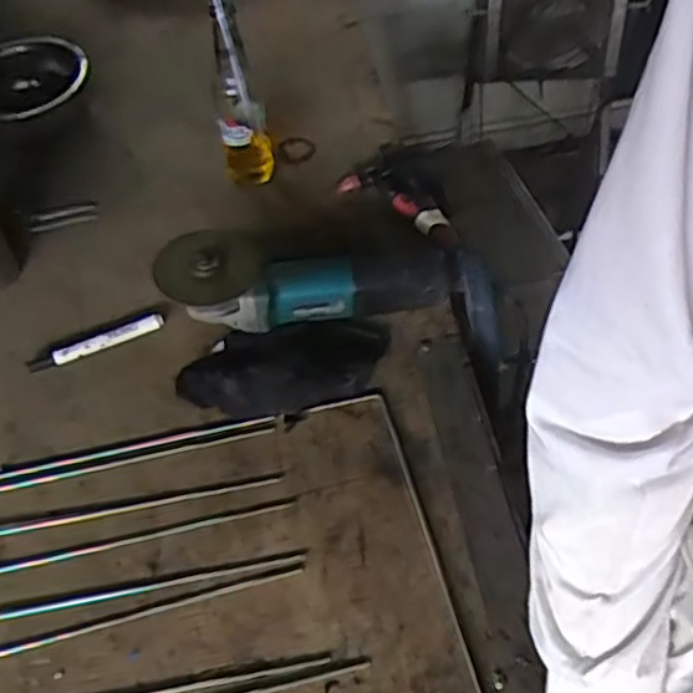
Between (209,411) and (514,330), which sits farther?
(514,330)

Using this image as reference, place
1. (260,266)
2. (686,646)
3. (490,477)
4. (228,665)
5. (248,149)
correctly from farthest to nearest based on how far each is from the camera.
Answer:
(248,149), (260,266), (490,477), (228,665), (686,646)

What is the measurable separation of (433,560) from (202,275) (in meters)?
0.342

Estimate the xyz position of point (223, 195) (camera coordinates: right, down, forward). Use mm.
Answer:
(-156, -190, 1007)

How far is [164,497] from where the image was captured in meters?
0.719

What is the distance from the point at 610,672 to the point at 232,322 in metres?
0.492

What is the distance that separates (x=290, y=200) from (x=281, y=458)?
39.8cm

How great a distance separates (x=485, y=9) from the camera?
1.803 meters

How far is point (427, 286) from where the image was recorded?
0.822 meters

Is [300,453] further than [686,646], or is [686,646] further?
[300,453]

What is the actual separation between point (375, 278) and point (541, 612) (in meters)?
0.422

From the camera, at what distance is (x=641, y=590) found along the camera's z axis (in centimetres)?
42.6

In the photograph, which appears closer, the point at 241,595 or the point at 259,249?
the point at 241,595

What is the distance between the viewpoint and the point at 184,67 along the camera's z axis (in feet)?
3.903

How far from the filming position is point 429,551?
675mm

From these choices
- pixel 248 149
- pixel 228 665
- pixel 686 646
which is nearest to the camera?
pixel 686 646

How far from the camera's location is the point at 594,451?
1.297ft

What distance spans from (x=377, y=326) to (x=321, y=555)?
0.856 ft

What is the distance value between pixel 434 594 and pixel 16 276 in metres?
0.575

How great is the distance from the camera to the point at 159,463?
2.424 ft

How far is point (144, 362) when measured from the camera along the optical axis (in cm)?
81.8

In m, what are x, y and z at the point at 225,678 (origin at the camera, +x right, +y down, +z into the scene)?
(-0.093, 0.257, 0.609)

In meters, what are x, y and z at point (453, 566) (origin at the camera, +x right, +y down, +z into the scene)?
(0.090, 0.185, 0.665)
